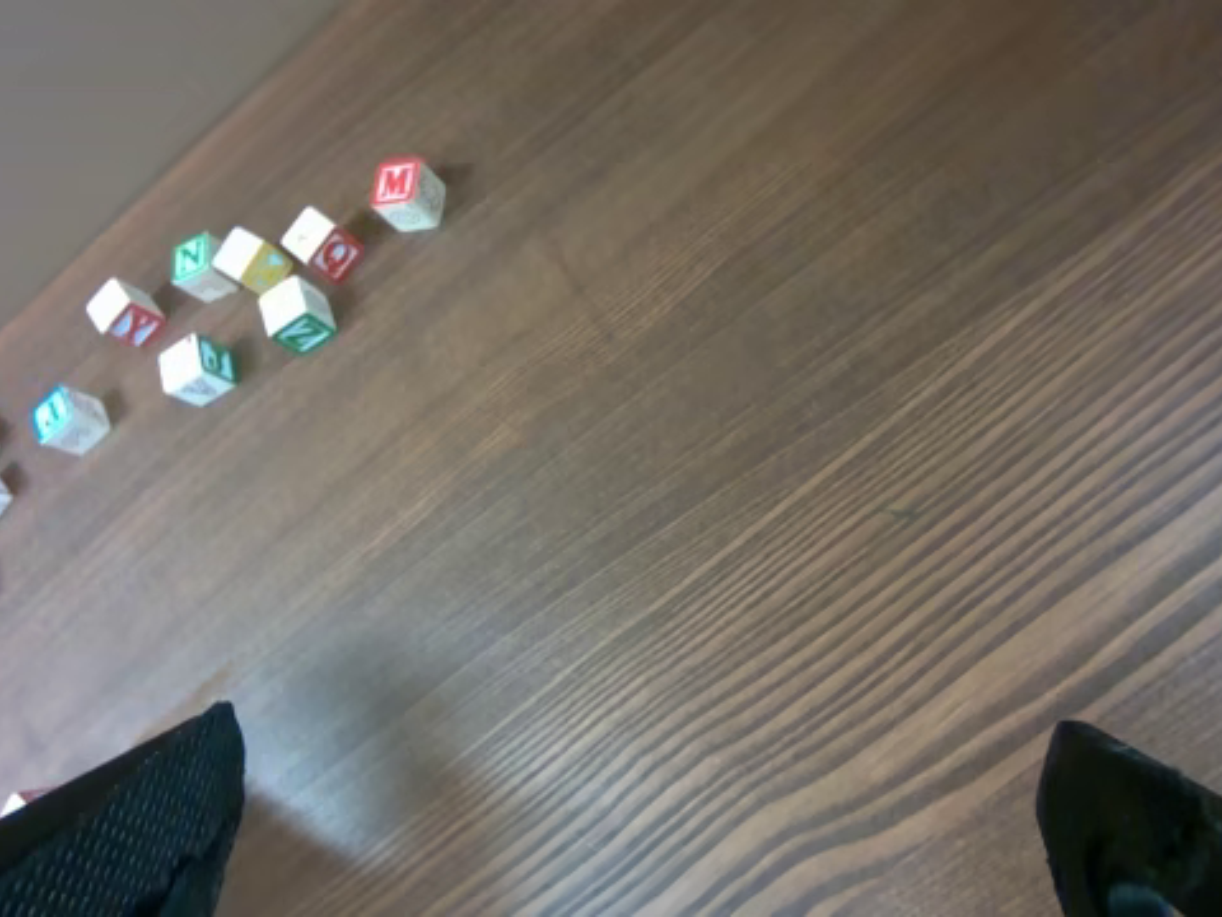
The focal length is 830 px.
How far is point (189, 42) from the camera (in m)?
0.563
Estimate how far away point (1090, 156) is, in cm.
38.7
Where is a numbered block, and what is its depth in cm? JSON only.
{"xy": [408, 189], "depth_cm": 48.4}
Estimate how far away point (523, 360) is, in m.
0.458
